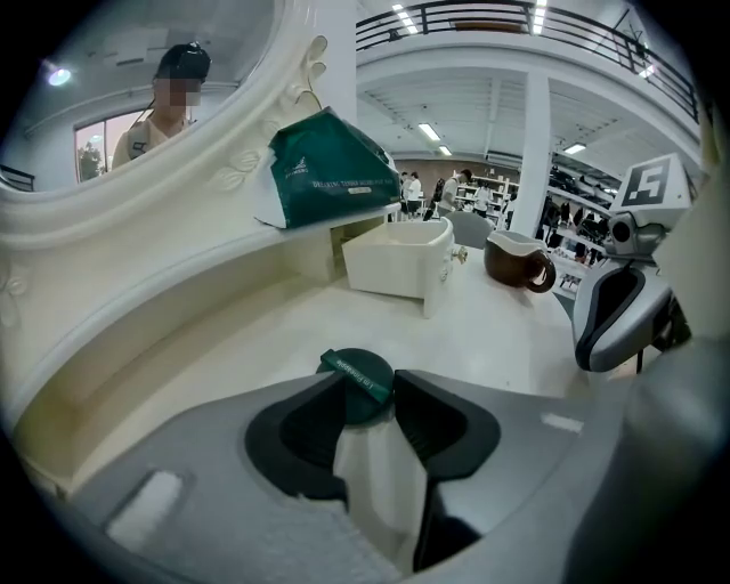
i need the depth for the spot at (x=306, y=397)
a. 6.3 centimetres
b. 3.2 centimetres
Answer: a
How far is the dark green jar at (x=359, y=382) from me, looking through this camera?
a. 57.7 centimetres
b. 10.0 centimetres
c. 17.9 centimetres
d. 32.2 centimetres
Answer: b
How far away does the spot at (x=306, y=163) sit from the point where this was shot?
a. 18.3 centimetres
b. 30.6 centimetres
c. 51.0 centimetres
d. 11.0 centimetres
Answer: d
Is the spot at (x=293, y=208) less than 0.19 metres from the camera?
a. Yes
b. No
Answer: a
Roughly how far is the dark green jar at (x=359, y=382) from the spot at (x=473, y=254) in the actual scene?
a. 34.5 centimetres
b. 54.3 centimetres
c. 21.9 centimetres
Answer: a
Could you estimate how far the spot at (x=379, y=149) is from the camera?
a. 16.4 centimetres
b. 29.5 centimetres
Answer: a
